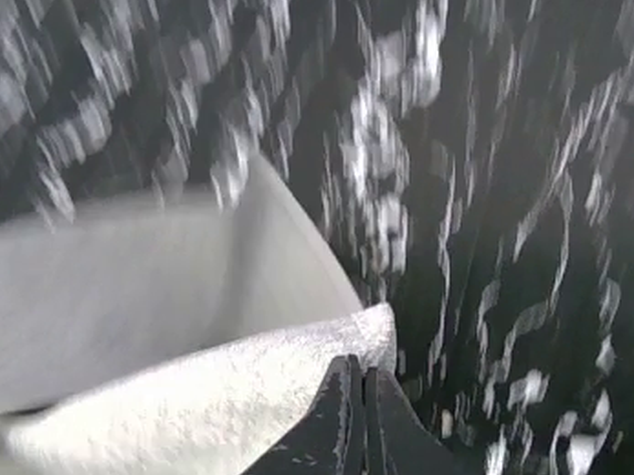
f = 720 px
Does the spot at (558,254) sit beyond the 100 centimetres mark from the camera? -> Nope
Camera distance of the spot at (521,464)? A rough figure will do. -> Approx. 40 centimetres
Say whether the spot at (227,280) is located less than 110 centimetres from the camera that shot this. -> Yep
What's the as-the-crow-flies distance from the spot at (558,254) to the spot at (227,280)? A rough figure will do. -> Approx. 23 centimetres
